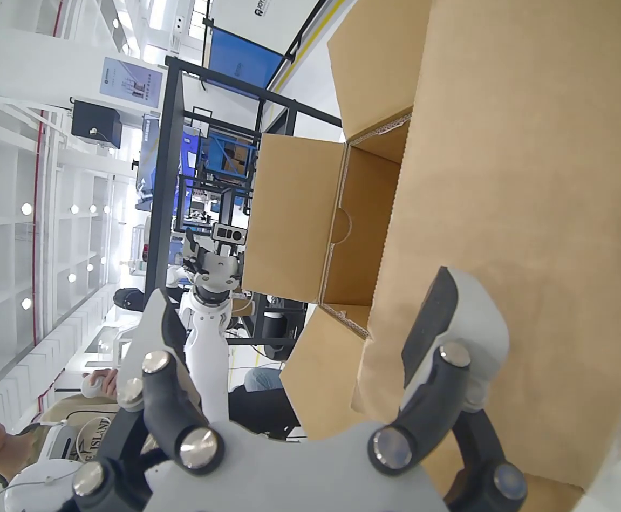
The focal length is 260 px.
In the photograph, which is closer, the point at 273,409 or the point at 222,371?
the point at 222,371

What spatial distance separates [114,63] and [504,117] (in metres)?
4.010

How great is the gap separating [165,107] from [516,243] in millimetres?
818

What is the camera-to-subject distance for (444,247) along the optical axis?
167 millimetres

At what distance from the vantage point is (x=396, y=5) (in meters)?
0.214

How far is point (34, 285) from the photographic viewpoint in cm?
411.1

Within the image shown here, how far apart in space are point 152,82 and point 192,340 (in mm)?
3610

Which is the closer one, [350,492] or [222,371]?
[350,492]

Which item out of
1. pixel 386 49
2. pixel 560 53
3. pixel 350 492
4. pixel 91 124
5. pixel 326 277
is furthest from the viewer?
pixel 91 124

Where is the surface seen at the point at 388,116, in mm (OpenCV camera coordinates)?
(81, -144, 272)

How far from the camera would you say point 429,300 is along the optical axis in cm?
9.4

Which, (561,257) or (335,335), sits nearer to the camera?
(561,257)

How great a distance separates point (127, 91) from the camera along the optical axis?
2.843 meters

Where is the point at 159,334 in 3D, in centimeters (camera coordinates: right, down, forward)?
(-5.2, 2.8, 8.8)

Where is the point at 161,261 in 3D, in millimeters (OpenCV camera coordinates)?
(-459, 25, 792)

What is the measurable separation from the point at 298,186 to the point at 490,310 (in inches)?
12.79

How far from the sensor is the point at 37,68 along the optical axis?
8.510 ft

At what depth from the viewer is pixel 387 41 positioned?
239 mm

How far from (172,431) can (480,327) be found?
0.289 feet

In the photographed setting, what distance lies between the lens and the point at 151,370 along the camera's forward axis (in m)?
0.074

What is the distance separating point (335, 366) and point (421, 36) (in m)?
0.323

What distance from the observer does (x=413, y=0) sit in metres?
0.199

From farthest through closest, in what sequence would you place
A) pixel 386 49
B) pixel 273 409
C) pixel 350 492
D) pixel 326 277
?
pixel 273 409, pixel 326 277, pixel 386 49, pixel 350 492
